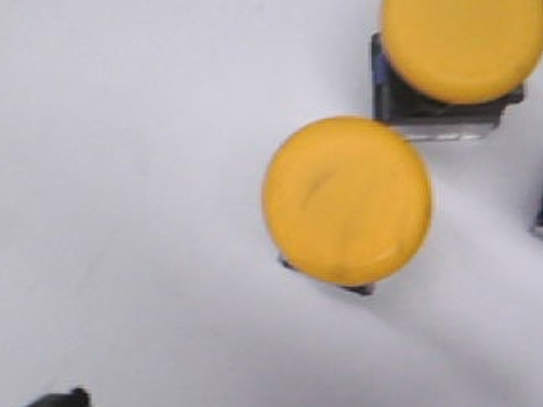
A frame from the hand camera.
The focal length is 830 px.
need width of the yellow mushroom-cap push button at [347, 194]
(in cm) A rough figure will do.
4 centimeters
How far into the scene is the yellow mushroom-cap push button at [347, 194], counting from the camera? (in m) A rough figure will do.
0.18 meters
